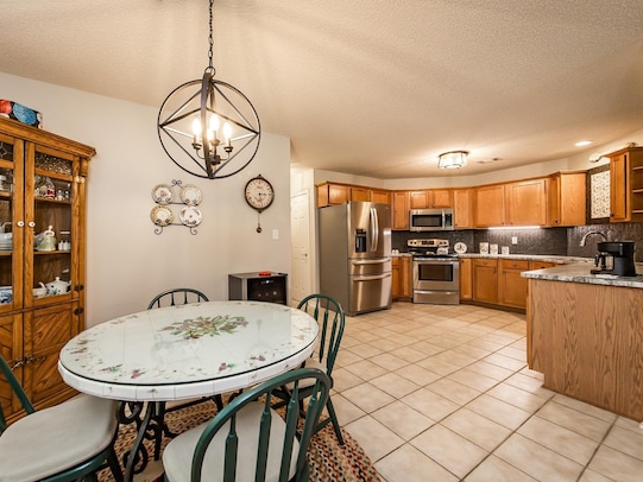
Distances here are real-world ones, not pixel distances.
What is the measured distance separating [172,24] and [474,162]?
4.72 m

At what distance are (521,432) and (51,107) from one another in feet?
13.5

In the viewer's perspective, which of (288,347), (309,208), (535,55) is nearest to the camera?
(288,347)

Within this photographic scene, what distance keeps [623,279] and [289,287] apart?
2.72 meters

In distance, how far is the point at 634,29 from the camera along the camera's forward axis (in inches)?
74.6

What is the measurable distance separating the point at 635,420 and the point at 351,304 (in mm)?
3012

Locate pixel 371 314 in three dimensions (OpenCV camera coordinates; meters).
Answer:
(0.79, 1.21, 4.78)

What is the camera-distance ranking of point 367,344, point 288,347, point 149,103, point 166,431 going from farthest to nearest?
point 367,344 > point 149,103 > point 166,431 > point 288,347

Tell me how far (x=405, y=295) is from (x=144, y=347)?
202 inches

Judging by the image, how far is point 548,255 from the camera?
4953 millimetres

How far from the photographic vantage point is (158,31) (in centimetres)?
169

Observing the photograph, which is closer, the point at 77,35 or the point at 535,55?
the point at 77,35

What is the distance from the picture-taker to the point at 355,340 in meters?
3.50

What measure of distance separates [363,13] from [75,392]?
129 inches

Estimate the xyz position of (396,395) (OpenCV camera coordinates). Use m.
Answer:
(0.57, 1.21, 2.27)

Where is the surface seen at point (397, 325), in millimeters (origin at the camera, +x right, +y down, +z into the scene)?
(1033, 1189, 4080)

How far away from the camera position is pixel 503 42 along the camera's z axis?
1957mm

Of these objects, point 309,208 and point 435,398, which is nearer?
point 435,398

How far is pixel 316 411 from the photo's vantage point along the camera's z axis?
930 mm

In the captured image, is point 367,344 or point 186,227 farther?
point 367,344

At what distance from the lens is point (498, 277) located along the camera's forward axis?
502 centimetres

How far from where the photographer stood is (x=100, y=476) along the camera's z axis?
1387mm

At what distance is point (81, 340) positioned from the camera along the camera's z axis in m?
1.25
